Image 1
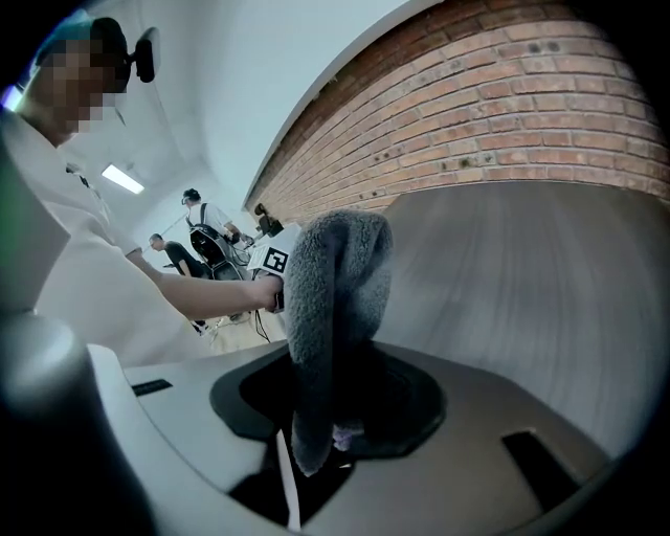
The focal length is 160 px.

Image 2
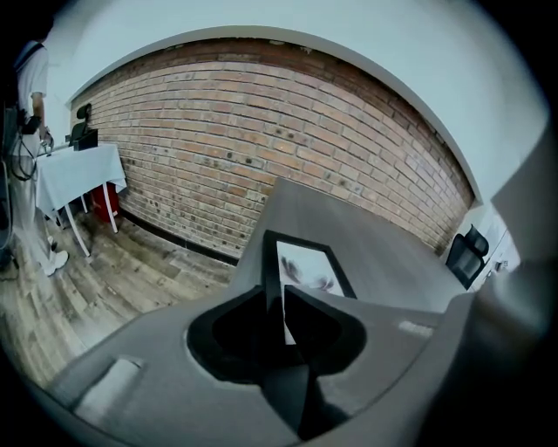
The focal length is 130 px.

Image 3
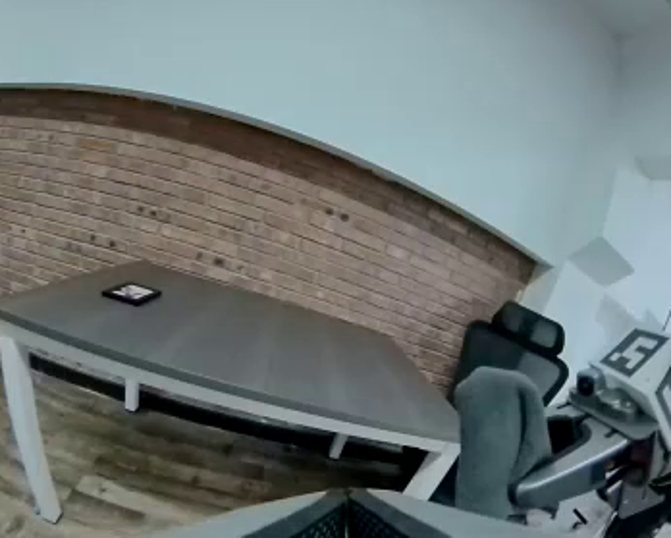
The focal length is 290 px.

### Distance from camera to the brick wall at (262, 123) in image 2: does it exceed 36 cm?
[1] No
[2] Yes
[2] Yes

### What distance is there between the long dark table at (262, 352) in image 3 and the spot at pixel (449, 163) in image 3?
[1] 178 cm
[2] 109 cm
[2] 109 cm

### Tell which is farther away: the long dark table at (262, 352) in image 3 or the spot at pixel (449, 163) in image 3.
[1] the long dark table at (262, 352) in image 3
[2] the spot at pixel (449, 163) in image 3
[2] the spot at pixel (449, 163) in image 3

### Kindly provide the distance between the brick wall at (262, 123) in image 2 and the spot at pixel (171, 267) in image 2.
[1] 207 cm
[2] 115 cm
[2] 115 cm

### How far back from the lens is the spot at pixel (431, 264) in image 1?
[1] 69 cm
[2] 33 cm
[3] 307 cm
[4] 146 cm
[2] 33 cm

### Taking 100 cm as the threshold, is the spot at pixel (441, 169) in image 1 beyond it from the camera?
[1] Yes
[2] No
[2] No

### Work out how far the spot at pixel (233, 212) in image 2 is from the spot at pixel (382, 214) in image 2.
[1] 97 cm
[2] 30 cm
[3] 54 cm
[1] 97 cm

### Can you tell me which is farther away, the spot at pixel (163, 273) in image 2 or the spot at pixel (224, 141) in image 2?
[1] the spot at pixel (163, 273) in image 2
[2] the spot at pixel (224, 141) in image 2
[1] the spot at pixel (163, 273) in image 2

